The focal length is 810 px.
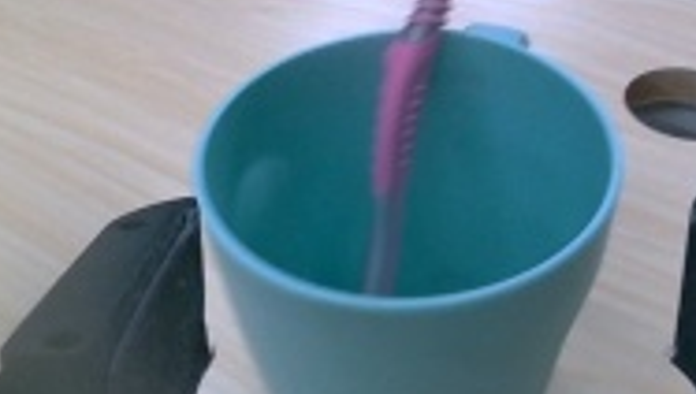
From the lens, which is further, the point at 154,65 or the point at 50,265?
the point at 154,65

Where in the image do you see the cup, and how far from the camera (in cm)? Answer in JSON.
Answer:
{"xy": [414, 317], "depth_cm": 13.6}

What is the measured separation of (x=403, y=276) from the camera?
0.23 m

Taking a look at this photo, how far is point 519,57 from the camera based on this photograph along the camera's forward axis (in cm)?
18.8

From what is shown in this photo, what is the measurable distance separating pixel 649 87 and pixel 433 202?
176 mm

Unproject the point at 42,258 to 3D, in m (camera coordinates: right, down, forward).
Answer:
(-0.109, 0.022, 0.292)

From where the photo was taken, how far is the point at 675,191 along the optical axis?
0.29 metres

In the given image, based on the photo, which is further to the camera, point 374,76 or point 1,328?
point 1,328

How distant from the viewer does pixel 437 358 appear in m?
0.14

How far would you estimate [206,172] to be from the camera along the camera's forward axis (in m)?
0.17

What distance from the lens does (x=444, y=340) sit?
0.14 m

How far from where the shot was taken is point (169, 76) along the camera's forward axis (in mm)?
374

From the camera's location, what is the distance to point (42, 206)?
313 millimetres

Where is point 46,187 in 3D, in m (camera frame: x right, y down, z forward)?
(-0.118, -0.004, 0.322)

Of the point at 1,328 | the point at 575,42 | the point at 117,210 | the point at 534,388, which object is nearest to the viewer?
the point at 534,388

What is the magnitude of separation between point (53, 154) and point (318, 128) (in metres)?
0.18

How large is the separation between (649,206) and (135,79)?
23.0 centimetres

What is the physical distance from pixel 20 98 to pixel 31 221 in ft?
0.29
